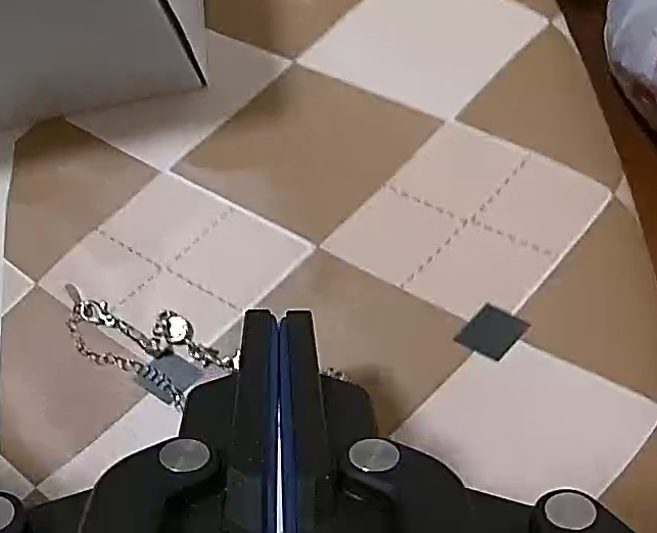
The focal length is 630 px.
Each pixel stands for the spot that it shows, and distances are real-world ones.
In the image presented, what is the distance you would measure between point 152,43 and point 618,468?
16.9 cm

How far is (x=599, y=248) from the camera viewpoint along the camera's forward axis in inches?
6.23

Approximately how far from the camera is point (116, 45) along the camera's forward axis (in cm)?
16.1

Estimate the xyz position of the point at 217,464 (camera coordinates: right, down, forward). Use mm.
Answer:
(-15, 27, 83)

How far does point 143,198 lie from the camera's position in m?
0.179

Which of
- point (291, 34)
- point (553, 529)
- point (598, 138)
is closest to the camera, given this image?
point (553, 529)

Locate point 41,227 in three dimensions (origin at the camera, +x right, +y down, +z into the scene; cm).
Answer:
(-8.8, -1.0, 18.0)

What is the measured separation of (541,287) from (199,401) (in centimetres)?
9.7

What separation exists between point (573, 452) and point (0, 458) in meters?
0.155

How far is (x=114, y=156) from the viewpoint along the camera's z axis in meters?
0.184

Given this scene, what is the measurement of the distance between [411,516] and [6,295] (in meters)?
0.149

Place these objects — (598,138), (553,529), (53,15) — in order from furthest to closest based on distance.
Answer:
(598,138), (53,15), (553,529)

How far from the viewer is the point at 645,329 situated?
5.95 inches

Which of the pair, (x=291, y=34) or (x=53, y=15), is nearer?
(x=53, y=15)

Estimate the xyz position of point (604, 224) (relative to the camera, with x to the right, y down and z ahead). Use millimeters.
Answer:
(75, -9, 160)

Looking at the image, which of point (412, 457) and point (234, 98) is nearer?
point (412, 457)

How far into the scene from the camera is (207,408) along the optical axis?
0.319 feet

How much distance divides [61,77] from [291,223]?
8.3 cm

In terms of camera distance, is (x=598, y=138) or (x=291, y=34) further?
(x=291, y=34)

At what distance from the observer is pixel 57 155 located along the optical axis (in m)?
0.187

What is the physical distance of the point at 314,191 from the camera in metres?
0.173

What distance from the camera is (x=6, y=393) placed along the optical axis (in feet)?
0.542

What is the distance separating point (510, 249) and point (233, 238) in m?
0.075
